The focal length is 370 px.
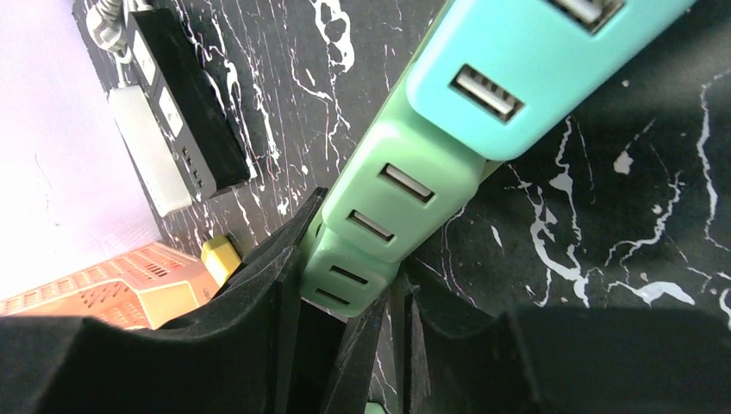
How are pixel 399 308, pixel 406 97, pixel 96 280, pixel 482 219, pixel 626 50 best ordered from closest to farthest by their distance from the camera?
pixel 626 50 → pixel 406 97 → pixel 399 308 → pixel 482 219 → pixel 96 280

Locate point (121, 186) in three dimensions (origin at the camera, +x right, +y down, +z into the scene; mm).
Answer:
(-427, -42, 645)

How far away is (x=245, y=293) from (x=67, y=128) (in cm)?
68.4

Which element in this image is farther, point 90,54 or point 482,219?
point 90,54

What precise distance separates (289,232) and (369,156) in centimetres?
11.6

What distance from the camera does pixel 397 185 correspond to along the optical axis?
86mm

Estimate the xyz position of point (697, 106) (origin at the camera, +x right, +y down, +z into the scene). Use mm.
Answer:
(96, -30, 107)

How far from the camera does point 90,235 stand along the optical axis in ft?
2.05

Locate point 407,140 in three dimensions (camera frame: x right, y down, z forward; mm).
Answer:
(8, -15, 77)

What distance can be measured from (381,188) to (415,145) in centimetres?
1.4

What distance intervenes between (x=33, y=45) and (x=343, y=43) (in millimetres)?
625

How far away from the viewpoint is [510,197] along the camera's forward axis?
0.16 m

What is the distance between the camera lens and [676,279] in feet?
0.41

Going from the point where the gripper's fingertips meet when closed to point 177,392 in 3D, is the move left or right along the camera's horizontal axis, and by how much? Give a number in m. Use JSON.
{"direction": "left", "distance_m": 0.018}

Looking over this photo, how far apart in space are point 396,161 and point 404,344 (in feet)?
0.15

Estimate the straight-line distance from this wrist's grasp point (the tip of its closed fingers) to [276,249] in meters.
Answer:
0.05

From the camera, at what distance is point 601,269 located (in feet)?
0.47

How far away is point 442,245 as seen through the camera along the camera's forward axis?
19.6cm

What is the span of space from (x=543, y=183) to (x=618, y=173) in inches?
1.02

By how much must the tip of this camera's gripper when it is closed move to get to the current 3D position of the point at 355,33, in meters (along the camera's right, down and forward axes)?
(0.003, -0.107, 0.038)

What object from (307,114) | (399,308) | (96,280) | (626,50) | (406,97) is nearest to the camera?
(626,50)

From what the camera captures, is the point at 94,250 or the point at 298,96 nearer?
the point at 298,96

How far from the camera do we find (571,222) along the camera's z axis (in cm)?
14.4

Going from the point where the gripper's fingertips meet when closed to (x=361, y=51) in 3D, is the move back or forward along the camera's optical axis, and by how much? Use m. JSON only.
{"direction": "forward", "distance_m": 0.039}

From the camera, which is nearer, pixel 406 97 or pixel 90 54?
pixel 406 97

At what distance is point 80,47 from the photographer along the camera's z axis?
23.21 inches

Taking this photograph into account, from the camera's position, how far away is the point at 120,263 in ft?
2.00
